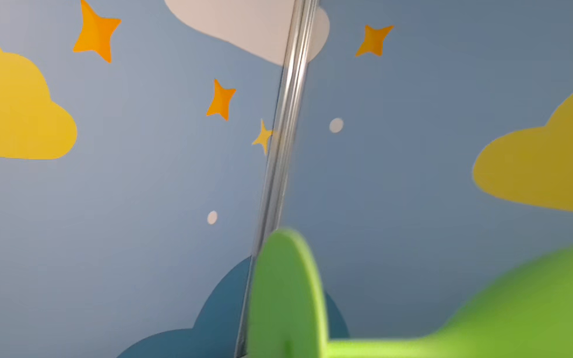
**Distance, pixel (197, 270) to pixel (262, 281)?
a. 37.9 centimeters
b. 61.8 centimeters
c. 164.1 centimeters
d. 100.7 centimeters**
b

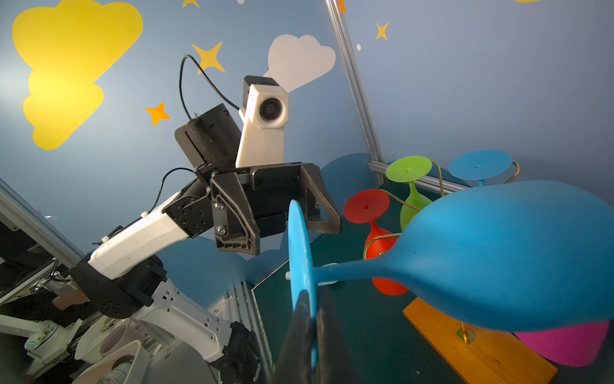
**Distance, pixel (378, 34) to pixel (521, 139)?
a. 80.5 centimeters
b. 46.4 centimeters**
b

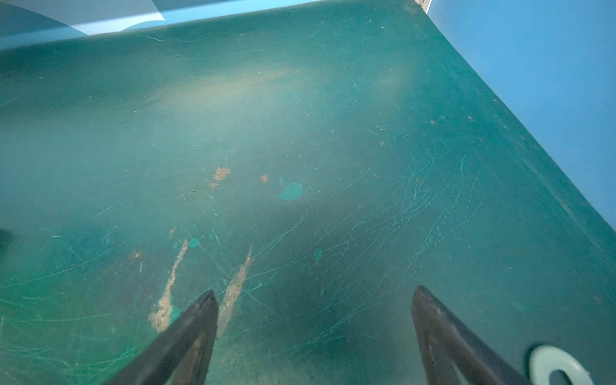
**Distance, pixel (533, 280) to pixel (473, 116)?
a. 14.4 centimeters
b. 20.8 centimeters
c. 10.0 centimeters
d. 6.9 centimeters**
a

